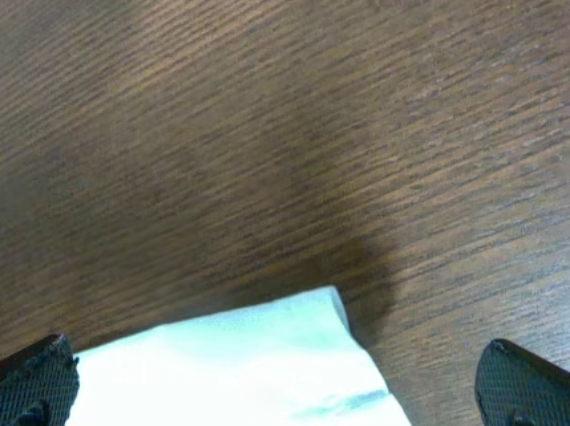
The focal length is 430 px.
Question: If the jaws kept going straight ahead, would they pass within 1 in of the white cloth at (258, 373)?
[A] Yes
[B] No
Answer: B

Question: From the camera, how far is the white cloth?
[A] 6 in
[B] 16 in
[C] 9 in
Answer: A

